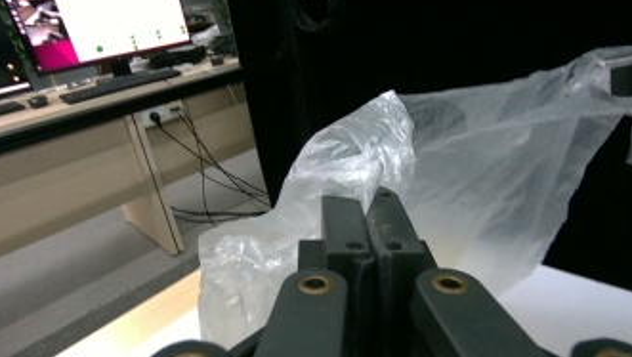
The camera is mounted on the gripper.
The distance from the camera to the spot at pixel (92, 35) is 1.70 meters.
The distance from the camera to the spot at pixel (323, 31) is 1.36 meters.
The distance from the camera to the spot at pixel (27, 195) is 1.46 meters.
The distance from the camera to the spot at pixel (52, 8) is 1.61 meters.
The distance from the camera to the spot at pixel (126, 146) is 1.65 meters.
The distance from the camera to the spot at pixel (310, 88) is 1.52 meters.
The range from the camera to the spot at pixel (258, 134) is 1.60 meters.
